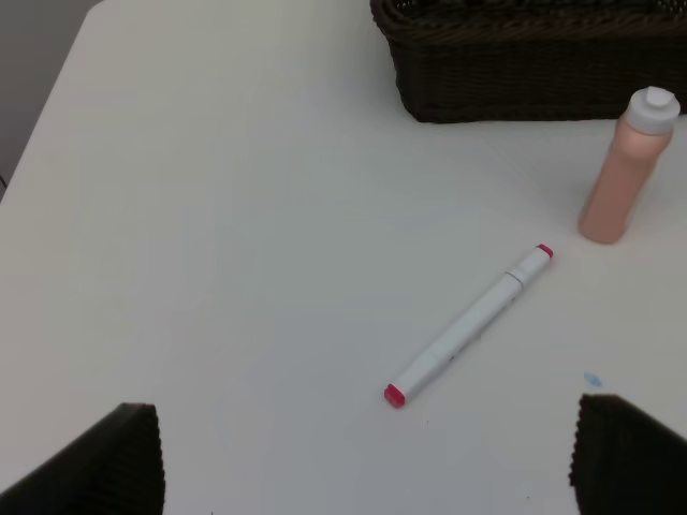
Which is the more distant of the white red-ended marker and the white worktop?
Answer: The white worktop
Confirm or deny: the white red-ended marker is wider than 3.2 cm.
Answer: No
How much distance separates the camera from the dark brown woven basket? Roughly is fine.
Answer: 45 cm
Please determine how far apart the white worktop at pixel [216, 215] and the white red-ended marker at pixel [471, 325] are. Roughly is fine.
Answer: 20 cm
